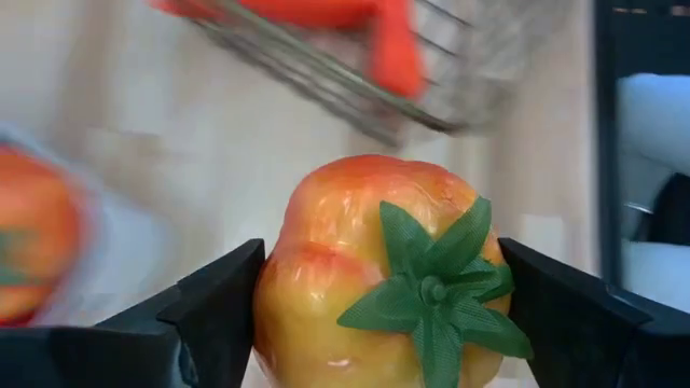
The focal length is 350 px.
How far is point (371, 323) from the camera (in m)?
0.077
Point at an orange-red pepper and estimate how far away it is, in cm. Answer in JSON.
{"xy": [376, 274], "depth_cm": 8.6}
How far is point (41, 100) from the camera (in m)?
0.247
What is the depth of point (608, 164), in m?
0.245
